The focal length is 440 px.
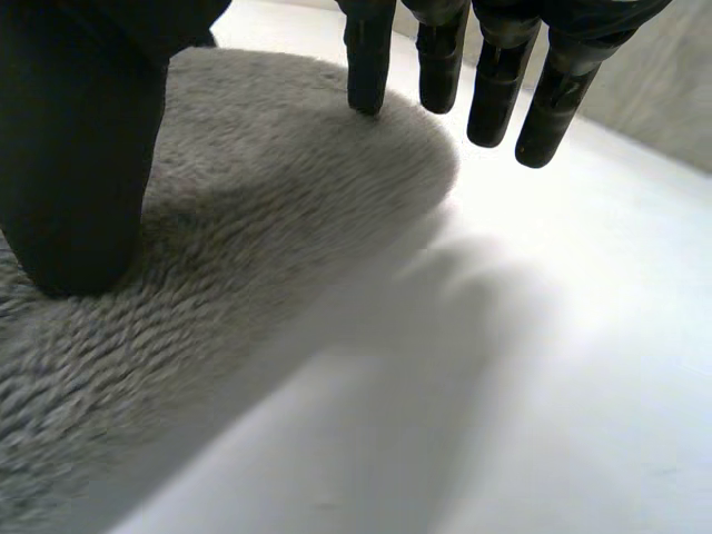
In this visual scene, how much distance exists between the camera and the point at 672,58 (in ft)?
1.72

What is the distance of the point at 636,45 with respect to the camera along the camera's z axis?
546mm

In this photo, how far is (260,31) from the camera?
1.800ft

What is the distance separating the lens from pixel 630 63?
0.56 metres

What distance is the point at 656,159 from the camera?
52.3 centimetres

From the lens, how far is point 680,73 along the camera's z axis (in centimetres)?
52.2

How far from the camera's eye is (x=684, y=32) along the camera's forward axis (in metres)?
0.51

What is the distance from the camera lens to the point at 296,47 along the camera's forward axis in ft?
1.72
